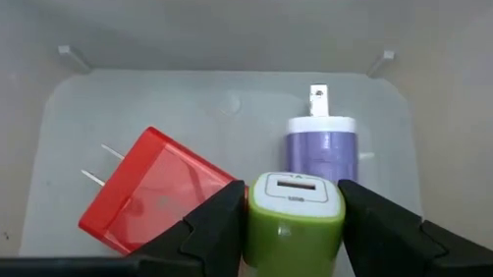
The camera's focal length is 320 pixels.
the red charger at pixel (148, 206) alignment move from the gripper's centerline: left: 2 inches; down: 0 inches
